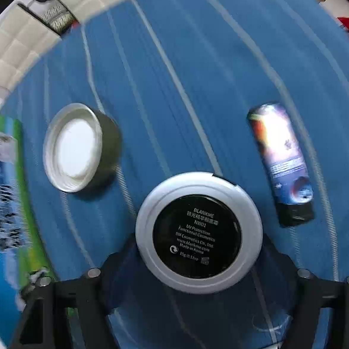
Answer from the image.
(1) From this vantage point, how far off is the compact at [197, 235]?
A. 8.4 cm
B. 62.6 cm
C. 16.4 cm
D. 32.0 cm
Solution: A
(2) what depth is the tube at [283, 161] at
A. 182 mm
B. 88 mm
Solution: B
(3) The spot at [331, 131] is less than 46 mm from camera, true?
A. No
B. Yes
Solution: A
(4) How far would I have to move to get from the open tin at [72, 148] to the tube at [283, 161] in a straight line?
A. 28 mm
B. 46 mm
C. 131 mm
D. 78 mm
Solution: C
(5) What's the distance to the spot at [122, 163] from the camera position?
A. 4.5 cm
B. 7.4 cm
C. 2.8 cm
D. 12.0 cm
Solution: D
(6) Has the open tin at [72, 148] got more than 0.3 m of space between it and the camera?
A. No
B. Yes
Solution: A
